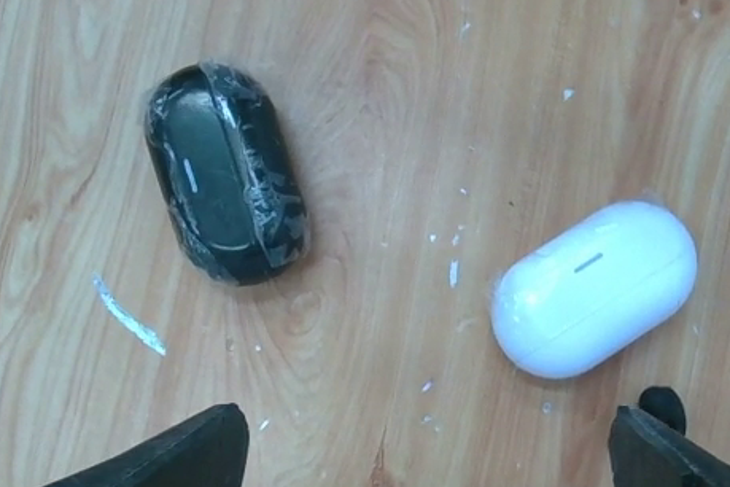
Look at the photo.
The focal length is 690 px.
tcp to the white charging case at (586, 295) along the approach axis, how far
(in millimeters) Around 59 mm to go.
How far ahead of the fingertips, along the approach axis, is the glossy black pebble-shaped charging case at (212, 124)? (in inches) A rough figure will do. Approximately 4 in.
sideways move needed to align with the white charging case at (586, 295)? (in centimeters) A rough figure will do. About 5 cm right.
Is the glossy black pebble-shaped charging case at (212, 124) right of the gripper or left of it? Hmm, left.
